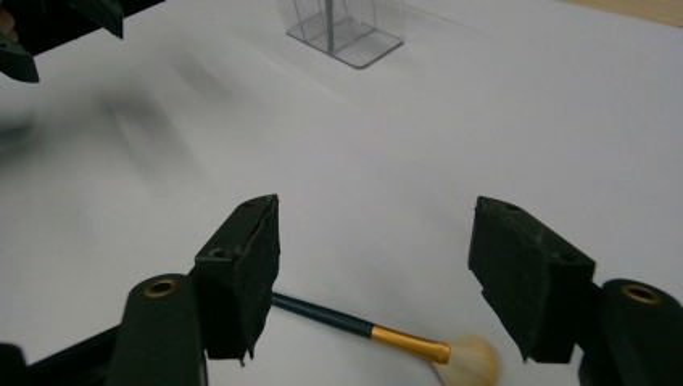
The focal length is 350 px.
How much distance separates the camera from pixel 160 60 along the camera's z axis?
0.402 metres

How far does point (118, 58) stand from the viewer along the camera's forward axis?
1.386 ft

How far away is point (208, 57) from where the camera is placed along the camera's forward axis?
38.5 centimetres

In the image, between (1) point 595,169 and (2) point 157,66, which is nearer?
(1) point 595,169

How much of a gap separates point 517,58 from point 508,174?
12.7 cm

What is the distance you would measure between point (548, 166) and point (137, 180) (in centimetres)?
29.7

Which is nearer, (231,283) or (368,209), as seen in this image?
(231,283)

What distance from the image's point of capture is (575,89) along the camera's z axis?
25.1 centimetres

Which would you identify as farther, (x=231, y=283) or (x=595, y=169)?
(x=595, y=169)

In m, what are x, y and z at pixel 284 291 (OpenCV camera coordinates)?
(-0.032, 0.056, 0.196)

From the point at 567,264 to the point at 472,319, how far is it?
0.115 meters

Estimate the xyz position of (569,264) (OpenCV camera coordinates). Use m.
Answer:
(0.043, 0.014, 0.066)

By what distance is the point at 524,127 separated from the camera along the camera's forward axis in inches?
9.32

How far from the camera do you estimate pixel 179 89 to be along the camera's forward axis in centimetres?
35.4

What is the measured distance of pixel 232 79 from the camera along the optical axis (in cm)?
34.7

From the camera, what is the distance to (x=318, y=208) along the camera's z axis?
8.94 inches

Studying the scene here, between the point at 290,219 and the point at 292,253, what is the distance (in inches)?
0.98

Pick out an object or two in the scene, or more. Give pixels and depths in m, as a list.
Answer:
- brush [368, 328]: 0.170 m
